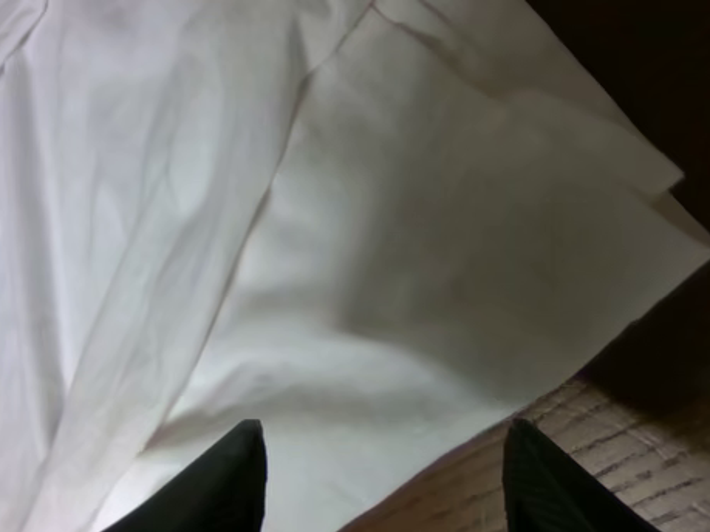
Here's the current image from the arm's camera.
You point straight at the white cloth at (303, 215) after moving 2.4 centimetres to the left and 2.6 centimetres up.
The forward distance from the fingertips along the tool axis to the white cloth at (303, 215) is 6.9 centimetres.
